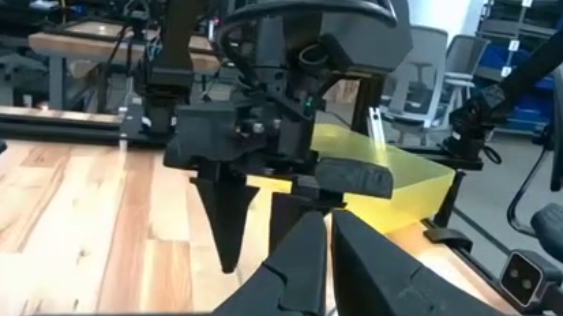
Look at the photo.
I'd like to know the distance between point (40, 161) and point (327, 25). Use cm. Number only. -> 53
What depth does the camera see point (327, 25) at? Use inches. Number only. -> 10
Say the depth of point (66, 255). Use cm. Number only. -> 42
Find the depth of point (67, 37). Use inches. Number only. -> 78
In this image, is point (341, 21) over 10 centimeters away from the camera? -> yes
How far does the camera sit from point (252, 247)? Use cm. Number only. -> 49
